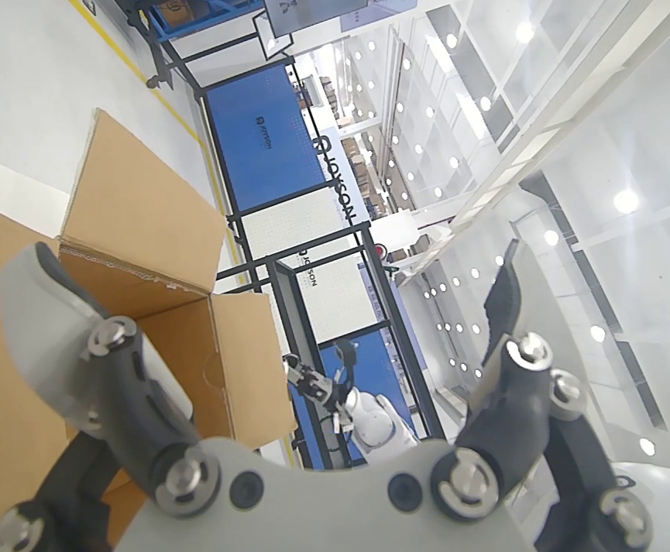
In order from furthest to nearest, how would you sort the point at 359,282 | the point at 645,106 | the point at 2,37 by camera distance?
the point at 645,106 > the point at 359,282 > the point at 2,37

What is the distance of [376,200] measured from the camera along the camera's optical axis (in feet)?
19.020

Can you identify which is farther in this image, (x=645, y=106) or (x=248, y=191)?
(x=645, y=106)

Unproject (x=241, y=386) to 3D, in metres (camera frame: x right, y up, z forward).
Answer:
(-0.140, -0.164, 0.572)

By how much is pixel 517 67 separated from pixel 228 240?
4346 millimetres

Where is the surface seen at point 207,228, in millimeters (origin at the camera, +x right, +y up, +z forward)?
(-183, 68, 522)

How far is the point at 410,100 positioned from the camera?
5.578 m

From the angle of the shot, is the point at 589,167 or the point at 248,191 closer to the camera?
the point at 248,191

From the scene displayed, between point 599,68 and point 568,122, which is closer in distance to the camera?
point 599,68

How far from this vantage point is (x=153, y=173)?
378 mm

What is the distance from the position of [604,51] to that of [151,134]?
4617 millimetres

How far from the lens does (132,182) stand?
0.347 metres

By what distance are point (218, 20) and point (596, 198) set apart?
494.9 cm

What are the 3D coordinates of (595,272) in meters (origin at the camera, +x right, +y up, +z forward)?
(3.528, 0.044, 5.002)

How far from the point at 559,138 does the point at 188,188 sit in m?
5.784

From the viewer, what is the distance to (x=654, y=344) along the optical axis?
4467mm

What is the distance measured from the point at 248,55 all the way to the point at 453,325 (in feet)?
16.469

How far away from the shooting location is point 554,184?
524.3 centimetres

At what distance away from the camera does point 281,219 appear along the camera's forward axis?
3.378 m

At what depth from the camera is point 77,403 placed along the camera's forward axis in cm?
8.0

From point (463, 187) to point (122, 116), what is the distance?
5167mm

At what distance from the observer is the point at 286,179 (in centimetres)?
339.3

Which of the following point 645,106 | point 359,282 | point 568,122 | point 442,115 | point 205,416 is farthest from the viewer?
point 442,115
